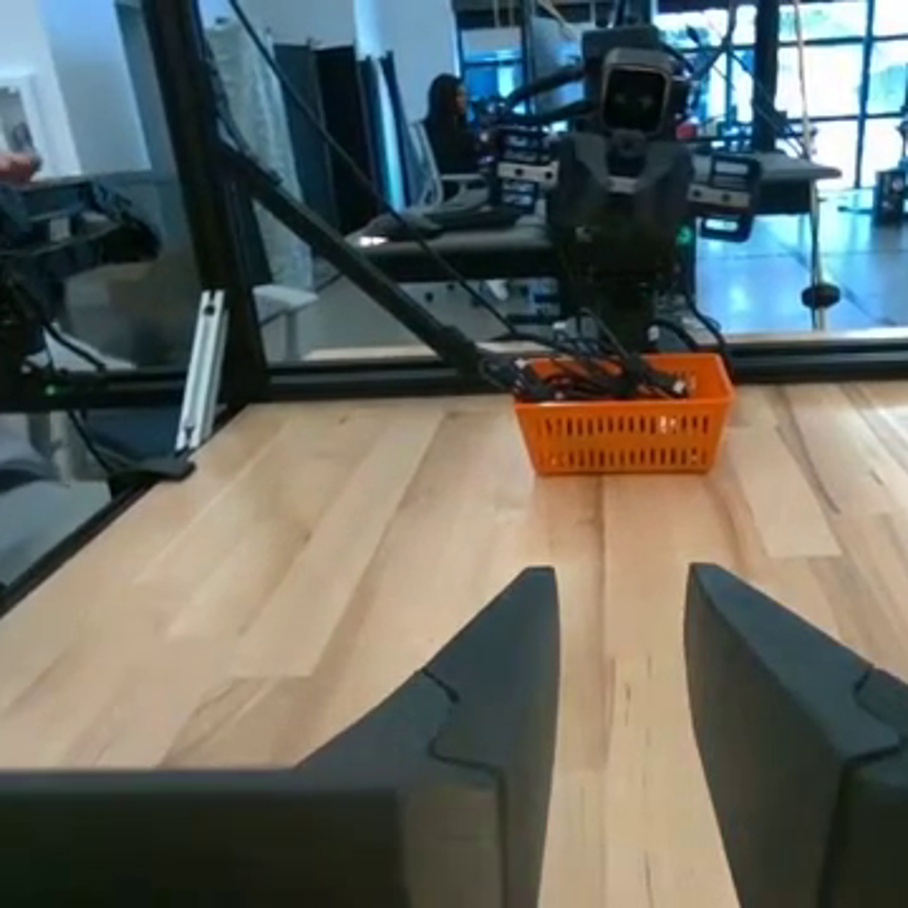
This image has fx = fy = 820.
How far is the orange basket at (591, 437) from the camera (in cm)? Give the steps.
Actual span ≈ 14.0 cm
Edges: (518, 413), (727, 413)
Apparent span = 727 − 518 = 209 px
Depth = focal length × actual span ÷ apparent span = 820 × 14.0 ÷ 209 = 54.9 cm
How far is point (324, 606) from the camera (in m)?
0.44
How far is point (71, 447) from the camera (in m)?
0.72
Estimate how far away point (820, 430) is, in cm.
63.7
